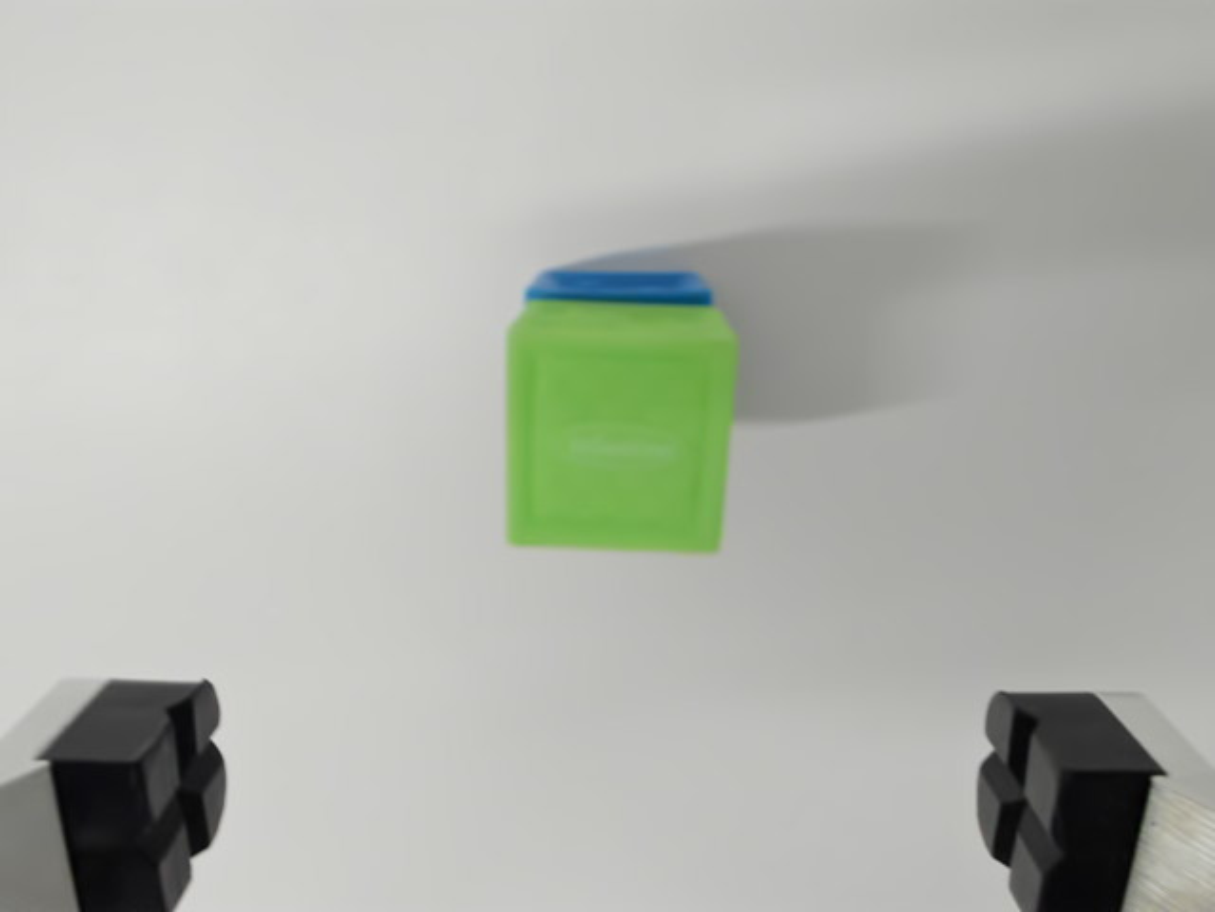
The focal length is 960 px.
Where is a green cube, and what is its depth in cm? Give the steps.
Pixel: (621, 369)
Opposite edges: (509, 412), (731, 412)
Span in the image = 731 - 509 = 222 px
True span ≈ 5.3 cm
Distance = focal length · true span / span in the image = 960 · 5.3 / 222 = 22.9 cm
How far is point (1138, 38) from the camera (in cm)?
29.7
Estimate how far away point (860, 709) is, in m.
0.365
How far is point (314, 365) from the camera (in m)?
0.327
